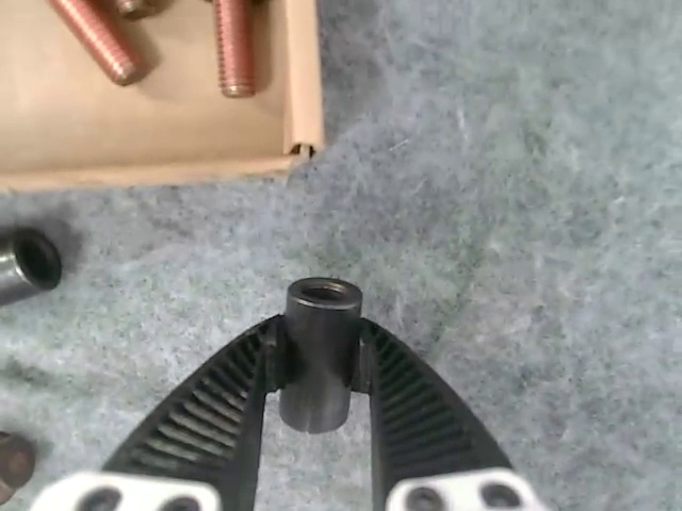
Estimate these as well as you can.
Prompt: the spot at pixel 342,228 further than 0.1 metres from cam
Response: Yes.

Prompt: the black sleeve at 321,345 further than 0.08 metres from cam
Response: Yes.

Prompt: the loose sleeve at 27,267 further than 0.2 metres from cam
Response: No.

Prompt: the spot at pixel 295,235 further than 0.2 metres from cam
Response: No.

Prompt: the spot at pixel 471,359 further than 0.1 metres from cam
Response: Yes.

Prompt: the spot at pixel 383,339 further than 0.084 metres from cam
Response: Yes.

